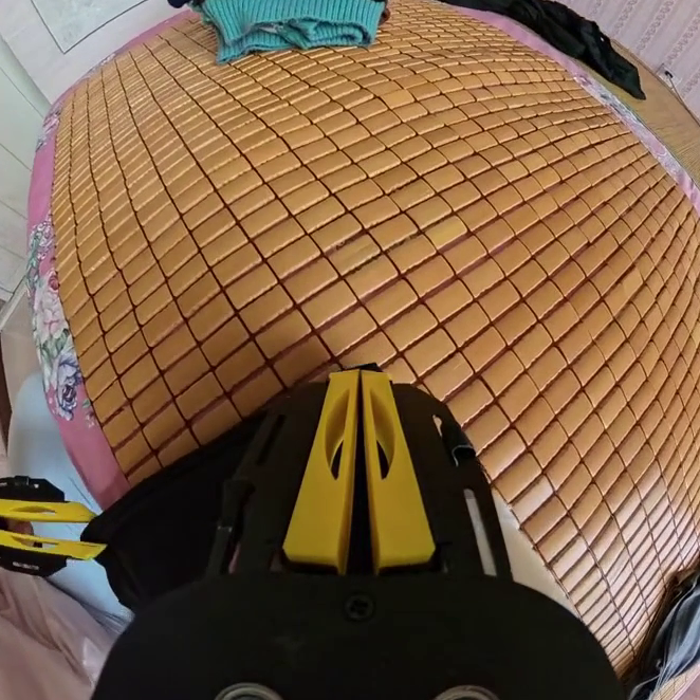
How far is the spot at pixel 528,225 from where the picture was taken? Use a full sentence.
The depth of the spot at pixel 528,225 is 0.255 m.
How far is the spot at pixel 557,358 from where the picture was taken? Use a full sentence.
The depth of the spot at pixel 557,358 is 0.228 m.
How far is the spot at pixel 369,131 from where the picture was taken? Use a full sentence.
The depth of the spot at pixel 369,131 is 0.278 m.
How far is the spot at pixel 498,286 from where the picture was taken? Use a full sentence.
The depth of the spot at pixel 498,286 is 0.242 m.
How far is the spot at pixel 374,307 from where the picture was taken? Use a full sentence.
The depth of the spot at pixel 374,307 is 0.237 m.
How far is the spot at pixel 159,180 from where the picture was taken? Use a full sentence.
The depth of the spot at pixel 159,180 is 0.269 m.
